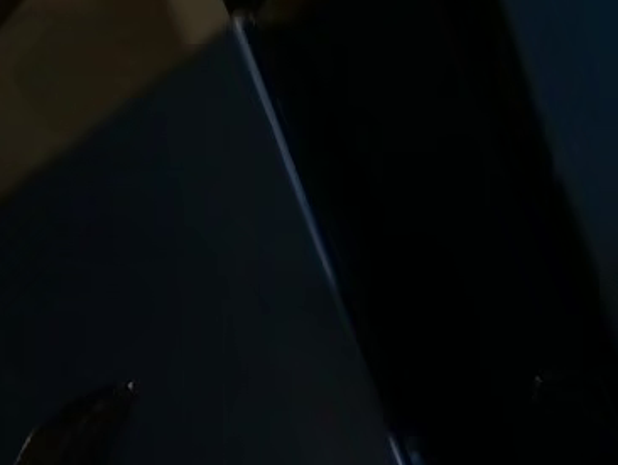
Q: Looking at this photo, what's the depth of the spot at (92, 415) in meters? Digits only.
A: 0.092
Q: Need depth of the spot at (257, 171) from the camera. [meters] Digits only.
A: 0.163
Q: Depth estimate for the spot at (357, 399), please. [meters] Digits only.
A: 0.159
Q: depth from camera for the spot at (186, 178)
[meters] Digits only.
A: 0.174
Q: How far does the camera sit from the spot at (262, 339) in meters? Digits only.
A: 0.170
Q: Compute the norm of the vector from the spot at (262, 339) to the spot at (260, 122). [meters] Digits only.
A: 0.053
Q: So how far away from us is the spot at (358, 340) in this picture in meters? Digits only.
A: 0.157
